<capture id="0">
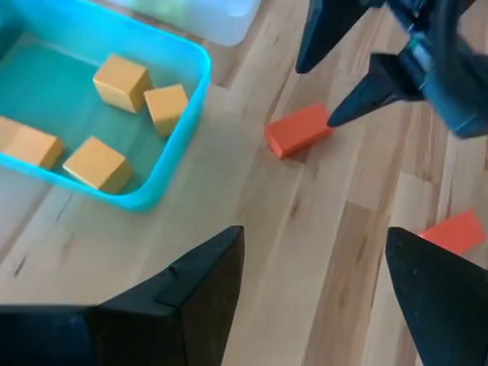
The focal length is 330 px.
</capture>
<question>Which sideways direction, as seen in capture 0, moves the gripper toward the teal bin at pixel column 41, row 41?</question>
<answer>left</answer>
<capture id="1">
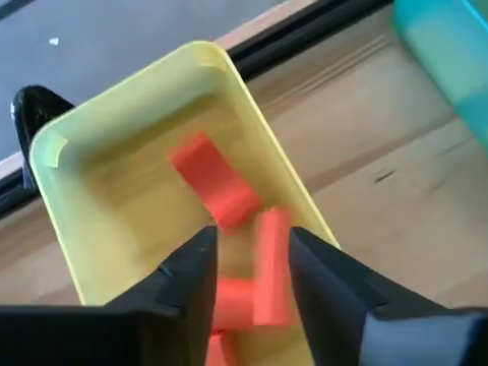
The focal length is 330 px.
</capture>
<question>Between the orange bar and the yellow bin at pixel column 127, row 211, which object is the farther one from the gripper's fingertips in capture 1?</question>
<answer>yellow bin</answer>
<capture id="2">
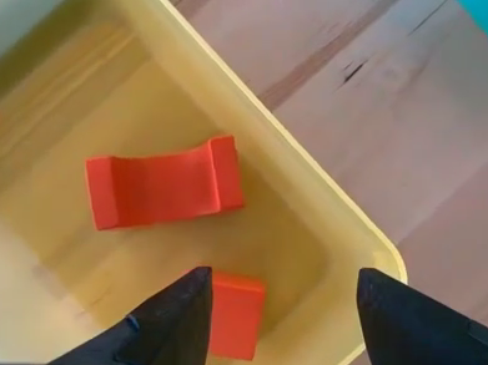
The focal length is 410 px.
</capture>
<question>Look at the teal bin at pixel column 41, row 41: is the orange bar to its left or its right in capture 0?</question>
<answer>right</answer>
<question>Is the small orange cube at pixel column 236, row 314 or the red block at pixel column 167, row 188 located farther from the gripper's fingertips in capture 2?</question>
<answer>red block</answer>
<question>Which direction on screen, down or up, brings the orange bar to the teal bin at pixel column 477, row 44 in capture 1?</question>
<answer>up</answer>
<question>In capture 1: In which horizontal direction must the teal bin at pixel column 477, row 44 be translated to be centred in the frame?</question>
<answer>left</answer>
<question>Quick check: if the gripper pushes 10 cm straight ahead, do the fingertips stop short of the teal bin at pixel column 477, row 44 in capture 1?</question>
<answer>No</answer>
